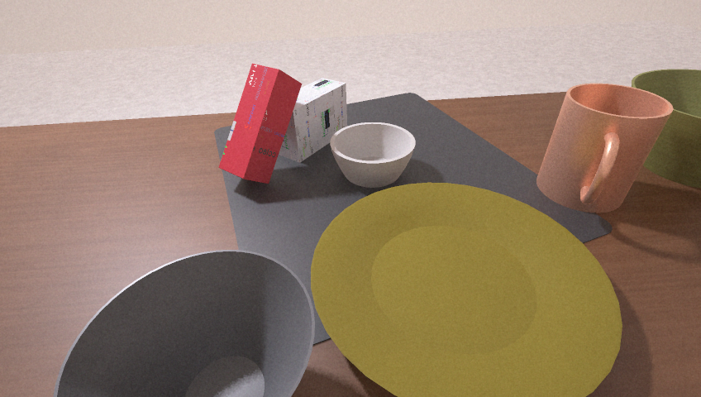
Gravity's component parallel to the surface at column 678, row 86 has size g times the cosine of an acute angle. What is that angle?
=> 23 deg.
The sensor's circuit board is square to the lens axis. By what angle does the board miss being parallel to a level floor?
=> 53 deg.
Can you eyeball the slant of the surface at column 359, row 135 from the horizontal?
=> 73 deg.
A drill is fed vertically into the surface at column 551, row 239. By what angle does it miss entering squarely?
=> 22 deg.
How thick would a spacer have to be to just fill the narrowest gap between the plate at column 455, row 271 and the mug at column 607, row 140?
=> 4 centimeters.
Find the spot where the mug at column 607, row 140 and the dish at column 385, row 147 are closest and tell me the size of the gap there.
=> 14 centimeters.
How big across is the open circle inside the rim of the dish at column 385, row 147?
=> 9 centimeters.
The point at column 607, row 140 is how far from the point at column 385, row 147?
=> 24 centimeters.
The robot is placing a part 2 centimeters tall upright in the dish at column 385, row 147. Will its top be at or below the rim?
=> Yes.
